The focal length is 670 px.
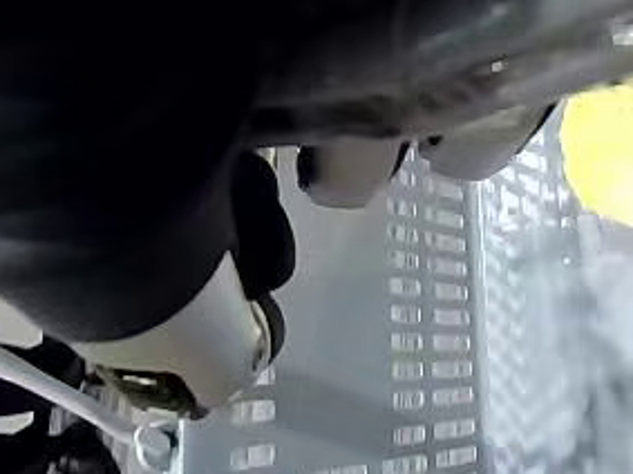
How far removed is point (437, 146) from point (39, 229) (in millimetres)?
72

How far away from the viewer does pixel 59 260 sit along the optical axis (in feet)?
0.222

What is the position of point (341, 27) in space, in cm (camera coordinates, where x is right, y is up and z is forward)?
(0.2, 2.1, 6.9)

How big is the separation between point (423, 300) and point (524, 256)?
52 millimetres

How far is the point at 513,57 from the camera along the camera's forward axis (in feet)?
0.205

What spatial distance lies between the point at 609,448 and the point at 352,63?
283 mm

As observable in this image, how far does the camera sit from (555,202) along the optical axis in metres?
0.317

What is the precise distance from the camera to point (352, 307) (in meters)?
0.280

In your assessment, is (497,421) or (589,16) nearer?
(589,16)

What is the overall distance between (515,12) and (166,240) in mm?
40

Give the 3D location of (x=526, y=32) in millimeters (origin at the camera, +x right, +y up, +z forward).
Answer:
(18, 18, 60)

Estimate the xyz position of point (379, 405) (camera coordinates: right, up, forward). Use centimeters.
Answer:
(2.5, -6.9, 28.9)

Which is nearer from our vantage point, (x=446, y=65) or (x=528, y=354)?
(x=446, y=65)

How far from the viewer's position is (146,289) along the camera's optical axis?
0.075m

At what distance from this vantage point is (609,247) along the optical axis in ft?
0.998

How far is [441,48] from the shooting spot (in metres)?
0.065

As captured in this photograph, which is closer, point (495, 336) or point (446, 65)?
point (446, 65)

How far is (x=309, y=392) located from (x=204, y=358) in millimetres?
173

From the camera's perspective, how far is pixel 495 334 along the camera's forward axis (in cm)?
33.8

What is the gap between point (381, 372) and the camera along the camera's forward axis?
0.953 ft
